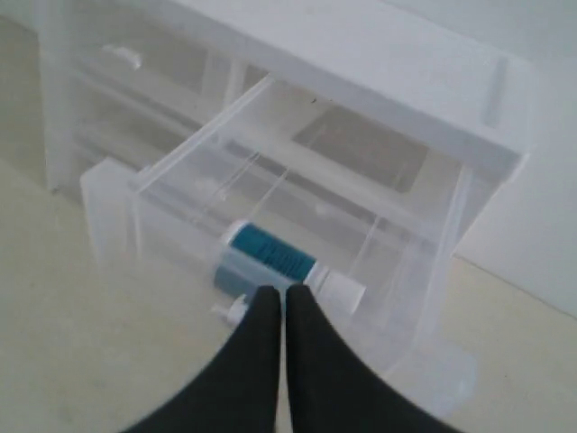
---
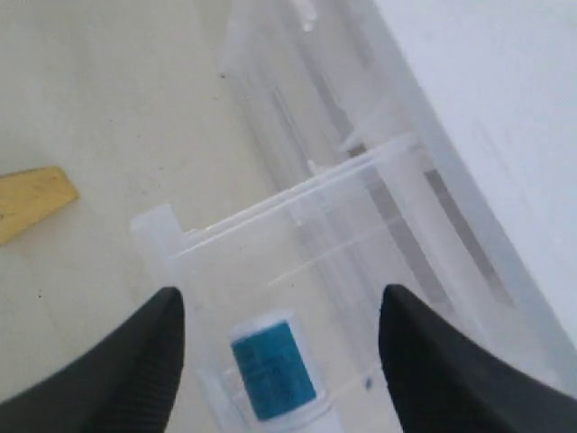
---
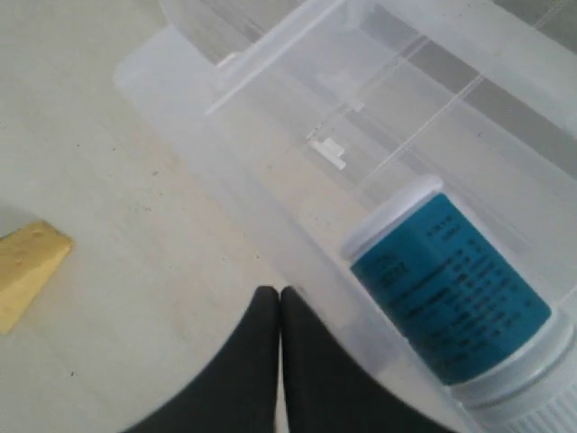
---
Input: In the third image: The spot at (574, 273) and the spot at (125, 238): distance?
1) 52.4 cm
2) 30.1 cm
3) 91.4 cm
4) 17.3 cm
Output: 2
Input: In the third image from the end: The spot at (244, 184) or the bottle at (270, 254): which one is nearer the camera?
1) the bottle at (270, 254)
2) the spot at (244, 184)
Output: 1
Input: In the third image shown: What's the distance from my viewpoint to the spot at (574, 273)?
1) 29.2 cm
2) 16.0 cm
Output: 1
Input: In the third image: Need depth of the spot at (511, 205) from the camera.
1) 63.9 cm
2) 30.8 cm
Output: 2
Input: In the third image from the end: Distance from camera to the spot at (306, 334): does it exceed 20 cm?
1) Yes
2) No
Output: 2
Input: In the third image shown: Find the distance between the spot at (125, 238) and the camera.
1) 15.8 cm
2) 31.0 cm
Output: 2
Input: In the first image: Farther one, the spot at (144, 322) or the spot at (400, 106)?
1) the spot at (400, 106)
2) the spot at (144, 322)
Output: 2
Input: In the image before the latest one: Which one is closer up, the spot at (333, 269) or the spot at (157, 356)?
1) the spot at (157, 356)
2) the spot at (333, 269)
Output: 1
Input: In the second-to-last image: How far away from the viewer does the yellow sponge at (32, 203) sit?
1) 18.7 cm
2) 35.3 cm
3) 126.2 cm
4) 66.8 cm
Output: 2
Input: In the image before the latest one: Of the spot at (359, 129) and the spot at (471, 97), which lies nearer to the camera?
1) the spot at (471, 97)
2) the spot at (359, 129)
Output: 1
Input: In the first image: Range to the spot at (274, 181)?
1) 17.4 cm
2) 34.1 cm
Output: 2
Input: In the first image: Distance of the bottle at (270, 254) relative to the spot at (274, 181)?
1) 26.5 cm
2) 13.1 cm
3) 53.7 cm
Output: 2
